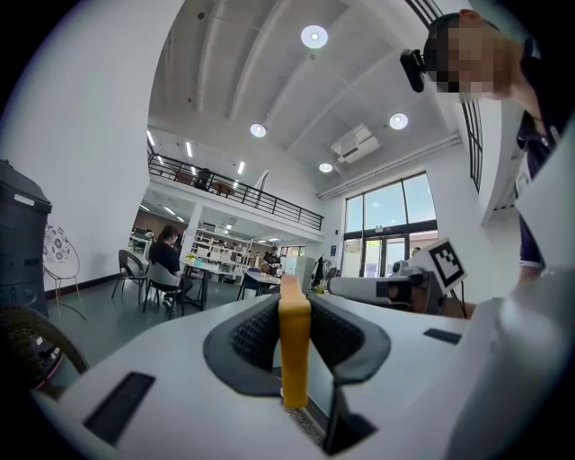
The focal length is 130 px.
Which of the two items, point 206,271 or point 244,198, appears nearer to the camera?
point 206,271

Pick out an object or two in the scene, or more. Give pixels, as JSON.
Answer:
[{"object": "bread", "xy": [294, 351]}]

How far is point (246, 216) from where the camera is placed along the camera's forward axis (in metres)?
4.654

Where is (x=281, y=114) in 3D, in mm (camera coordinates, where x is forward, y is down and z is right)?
(4072, -4227, -272)

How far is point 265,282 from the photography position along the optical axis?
2140 mm

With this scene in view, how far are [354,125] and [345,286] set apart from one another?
559.1cm

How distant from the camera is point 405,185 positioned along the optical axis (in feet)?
12.021

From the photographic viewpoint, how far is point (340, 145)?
404.0cm

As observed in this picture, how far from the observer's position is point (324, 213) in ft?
21.579

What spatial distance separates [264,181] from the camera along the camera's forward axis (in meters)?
5.610

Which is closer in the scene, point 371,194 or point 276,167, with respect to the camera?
point 371,194

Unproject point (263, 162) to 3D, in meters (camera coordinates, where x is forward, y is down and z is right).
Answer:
(5.551, -2.987, -1.118)

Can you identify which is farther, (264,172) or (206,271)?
(264,172)

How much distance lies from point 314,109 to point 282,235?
17.676ft

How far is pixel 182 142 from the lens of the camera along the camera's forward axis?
4635 millimetres

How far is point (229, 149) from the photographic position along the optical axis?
4.867m

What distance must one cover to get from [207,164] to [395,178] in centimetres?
866.4

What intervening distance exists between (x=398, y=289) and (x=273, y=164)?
21.069 feet
